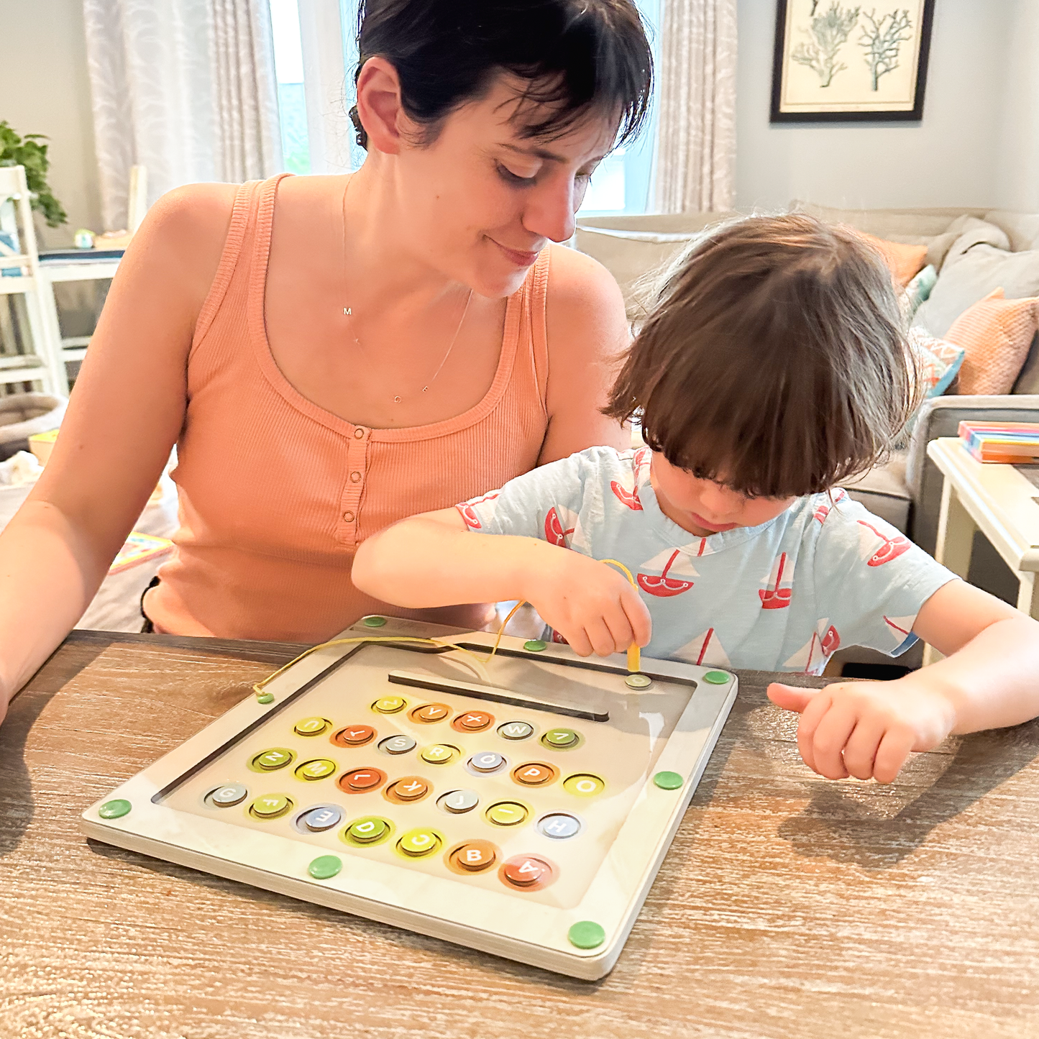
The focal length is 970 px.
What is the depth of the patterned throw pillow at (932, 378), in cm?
248.2
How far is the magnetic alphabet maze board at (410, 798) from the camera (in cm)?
57.2
